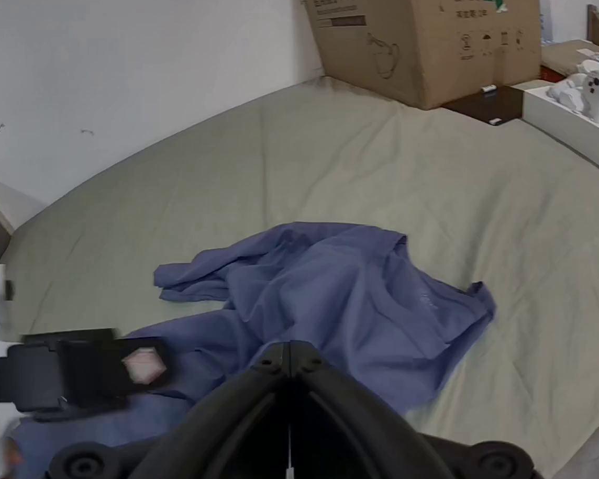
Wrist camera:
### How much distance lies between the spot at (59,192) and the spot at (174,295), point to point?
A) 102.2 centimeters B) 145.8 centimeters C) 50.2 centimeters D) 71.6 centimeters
A

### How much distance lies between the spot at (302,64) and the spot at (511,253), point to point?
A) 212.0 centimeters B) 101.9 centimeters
B

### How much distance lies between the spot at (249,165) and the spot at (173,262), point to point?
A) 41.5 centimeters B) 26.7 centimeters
B

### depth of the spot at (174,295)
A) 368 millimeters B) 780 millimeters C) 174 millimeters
A

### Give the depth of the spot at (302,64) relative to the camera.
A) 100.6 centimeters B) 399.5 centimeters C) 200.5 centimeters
A

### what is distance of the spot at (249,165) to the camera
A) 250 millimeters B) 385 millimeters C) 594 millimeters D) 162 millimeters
C

